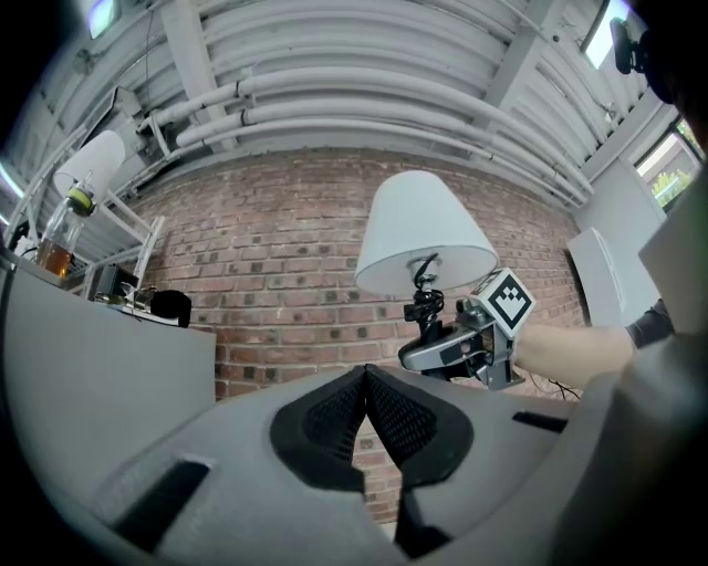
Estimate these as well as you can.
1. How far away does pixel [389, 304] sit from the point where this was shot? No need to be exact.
Depth: 0.54 m.
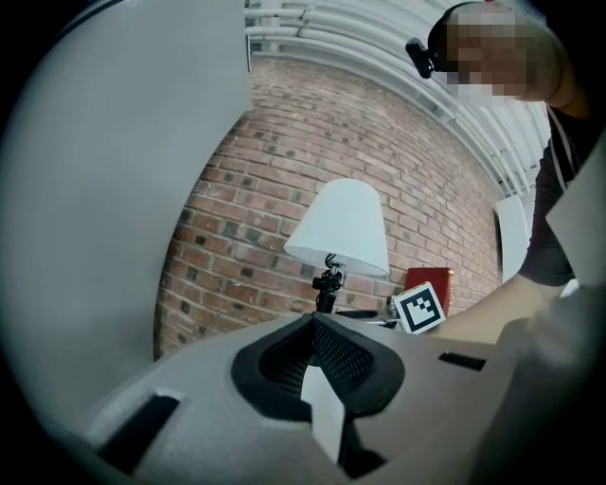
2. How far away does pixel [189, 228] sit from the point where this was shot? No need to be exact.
Depth: 0.40 m.
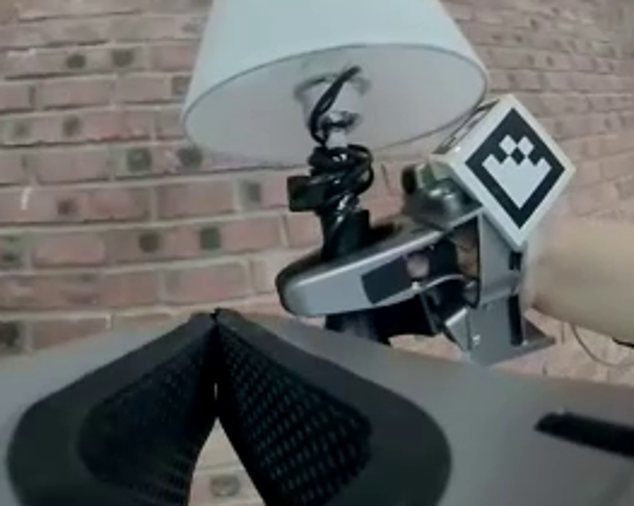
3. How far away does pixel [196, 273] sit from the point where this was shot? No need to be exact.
Depth: 0.49 m.
